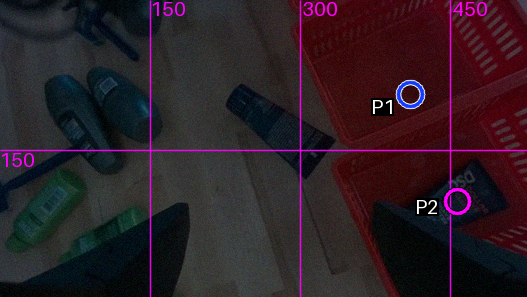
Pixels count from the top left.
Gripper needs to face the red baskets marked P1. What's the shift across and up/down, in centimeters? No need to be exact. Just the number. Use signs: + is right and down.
(13, -2)
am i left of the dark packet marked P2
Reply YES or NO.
YES
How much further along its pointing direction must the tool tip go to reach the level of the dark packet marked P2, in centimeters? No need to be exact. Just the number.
12
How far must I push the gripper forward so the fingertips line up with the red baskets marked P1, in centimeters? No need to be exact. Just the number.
18
